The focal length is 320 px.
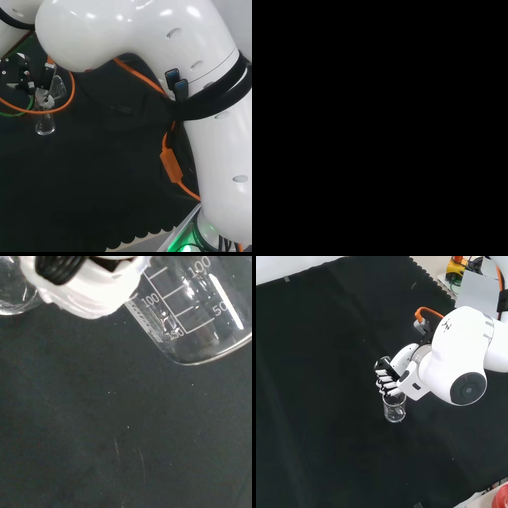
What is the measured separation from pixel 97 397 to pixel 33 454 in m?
0.076

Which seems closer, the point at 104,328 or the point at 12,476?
the point at 12,476

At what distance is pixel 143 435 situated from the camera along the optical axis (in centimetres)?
33.4

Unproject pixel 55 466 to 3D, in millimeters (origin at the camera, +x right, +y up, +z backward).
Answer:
(-57, -68, -264)

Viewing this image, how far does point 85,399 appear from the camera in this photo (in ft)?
0.943

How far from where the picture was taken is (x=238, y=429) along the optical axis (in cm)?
46.9

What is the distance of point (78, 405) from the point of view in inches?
11.11

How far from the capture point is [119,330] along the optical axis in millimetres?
320

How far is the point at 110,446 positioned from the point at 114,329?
0.114 m

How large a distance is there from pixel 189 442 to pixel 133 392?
0.369ft

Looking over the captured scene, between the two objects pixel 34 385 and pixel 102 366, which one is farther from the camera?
pixel 102 366

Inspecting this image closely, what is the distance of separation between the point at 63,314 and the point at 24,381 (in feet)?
0.221

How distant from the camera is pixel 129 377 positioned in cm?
32.6

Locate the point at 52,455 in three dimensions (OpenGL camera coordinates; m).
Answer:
(-0.059, -0.060, -0.263)

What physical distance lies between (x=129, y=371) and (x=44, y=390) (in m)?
0.095

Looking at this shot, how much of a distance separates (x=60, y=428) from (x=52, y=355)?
6.1cm

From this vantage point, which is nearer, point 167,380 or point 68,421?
point 68,421

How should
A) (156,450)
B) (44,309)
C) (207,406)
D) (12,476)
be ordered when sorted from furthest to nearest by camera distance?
(207,406)
(156,450)
(44,309)
(12,476)

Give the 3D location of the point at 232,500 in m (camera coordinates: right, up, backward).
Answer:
(0.149, -0.167, -0.447)

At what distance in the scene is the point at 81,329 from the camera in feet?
0.949

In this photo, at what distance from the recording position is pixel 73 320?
28.4 cm

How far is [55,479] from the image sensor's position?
26.3cm

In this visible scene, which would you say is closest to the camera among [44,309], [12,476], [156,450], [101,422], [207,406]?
[12,476]
